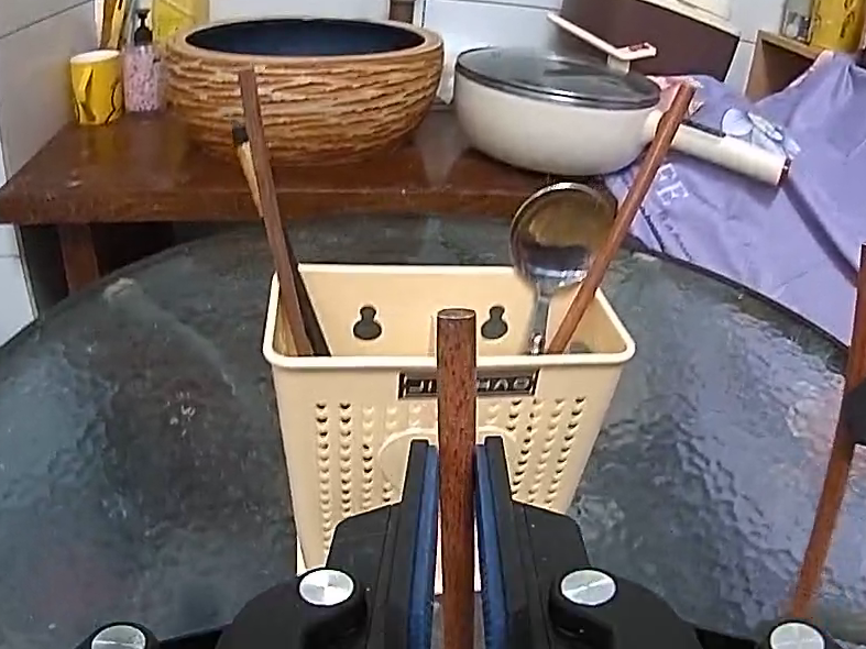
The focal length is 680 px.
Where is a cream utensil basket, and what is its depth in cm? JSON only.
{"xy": [353, 409], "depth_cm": 24.9}
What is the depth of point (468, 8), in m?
1.133
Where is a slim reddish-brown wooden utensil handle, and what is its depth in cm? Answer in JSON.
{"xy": [678, 107], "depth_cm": 28.6}
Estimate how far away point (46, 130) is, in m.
0.844
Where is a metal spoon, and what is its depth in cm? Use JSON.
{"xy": [561, 226], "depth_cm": 28.9}
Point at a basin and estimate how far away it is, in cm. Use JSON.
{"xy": [341, 87], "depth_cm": 74.8}
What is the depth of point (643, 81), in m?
0.888
